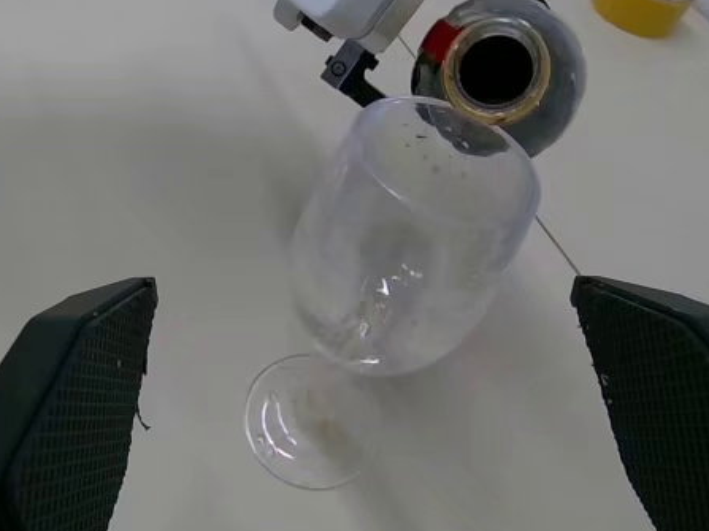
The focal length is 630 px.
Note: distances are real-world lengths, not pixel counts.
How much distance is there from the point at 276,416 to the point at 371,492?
0.057 metres

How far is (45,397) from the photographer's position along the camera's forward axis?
0.062 metres

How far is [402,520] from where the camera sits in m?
0.297

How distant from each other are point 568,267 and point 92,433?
1.254ft

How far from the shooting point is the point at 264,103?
43.3 centimetres

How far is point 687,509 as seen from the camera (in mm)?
78

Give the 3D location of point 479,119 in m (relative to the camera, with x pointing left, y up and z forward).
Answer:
(-0.042, 0.050, 0.214)

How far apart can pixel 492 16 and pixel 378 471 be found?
210 millimetres

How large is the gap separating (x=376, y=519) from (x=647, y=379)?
233 mm

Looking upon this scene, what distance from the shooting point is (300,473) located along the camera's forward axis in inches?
11.67

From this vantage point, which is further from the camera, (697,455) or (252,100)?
(252,100)

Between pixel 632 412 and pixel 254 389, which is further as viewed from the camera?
pixel 254 389

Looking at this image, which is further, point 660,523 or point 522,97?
point 522,97

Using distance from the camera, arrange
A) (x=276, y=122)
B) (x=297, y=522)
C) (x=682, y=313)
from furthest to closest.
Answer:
(x=276, y=122) > (x=297, y=522) > (x=682, y=313)

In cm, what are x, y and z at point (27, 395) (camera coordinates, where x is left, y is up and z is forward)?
(3.3, -1.3, 6.1)

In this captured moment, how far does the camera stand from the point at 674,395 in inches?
3.16

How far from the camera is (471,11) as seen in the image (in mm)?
216

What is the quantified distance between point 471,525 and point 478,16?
0.226 meters

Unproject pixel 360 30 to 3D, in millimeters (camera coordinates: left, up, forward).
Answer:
(-2, 78, 206)

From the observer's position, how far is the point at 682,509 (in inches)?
3.11

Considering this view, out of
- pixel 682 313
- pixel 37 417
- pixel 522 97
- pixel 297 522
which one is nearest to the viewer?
pixel 37 417

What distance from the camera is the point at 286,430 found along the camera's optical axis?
0.306 metres

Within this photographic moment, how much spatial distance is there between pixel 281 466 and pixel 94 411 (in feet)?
0.770
